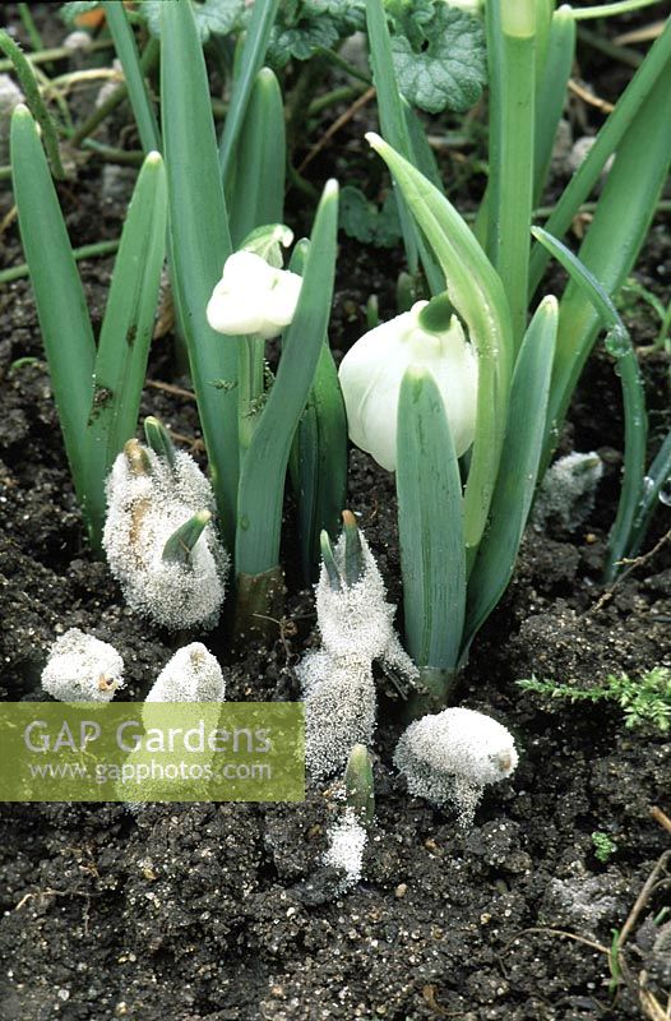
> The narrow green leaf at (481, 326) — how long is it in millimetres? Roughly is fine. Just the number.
76
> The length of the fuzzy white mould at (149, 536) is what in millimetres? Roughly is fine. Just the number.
37
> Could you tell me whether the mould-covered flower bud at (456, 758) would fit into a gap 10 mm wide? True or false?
False.
